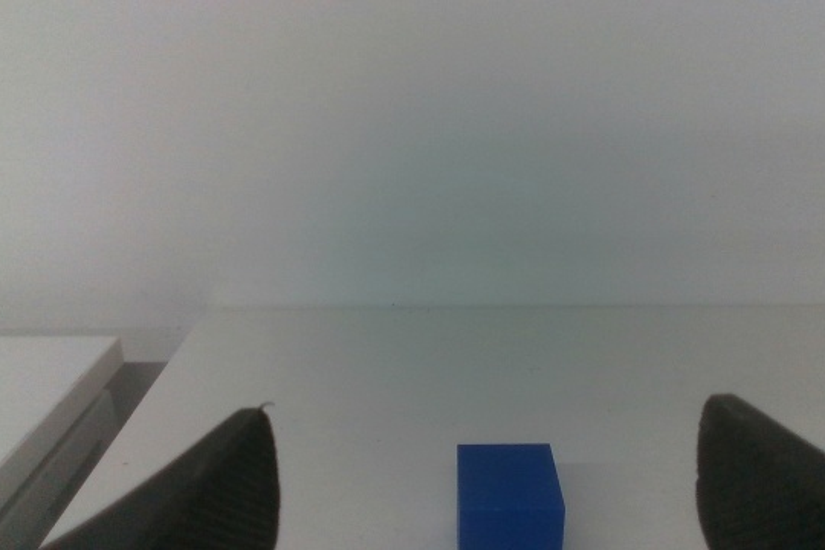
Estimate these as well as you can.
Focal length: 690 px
Operator: From what the wrist cam shows, up or down to be dead-on the blue cube at x=509, y=494?
Robot: Down.
Operator: How much lateral travel brings the tool tip in line with the blue cube at x=509, y=494? Roughly is fine.
Robot: 17 mm right.
Operator: Distance of the blue cube at x=509, y=494 from the lens? Roughly is fine.
Robot: 334 mm.
